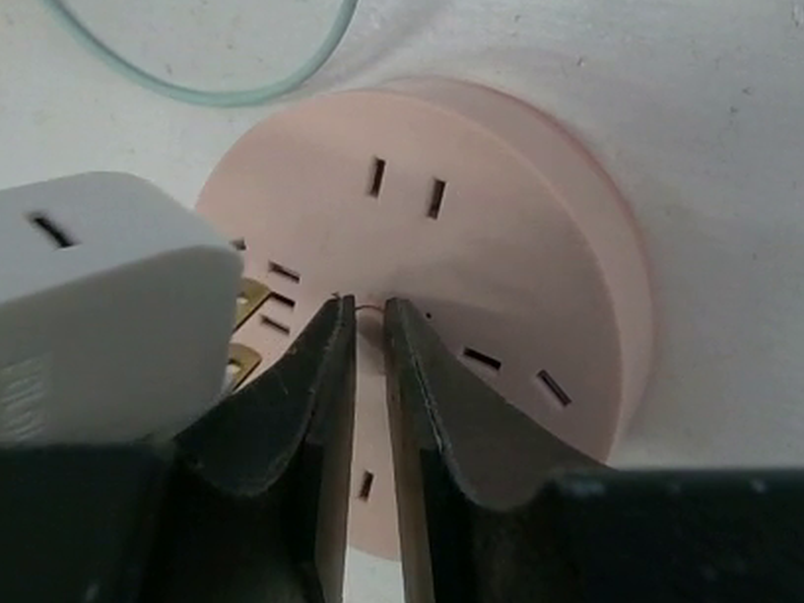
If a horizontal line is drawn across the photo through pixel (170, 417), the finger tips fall above it.
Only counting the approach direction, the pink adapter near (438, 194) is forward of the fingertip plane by 13 millimetres.
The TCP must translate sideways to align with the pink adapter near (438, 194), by 12 millimetres right.
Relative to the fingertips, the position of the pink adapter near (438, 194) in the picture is higher.
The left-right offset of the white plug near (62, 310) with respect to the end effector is 26 millimetres left.
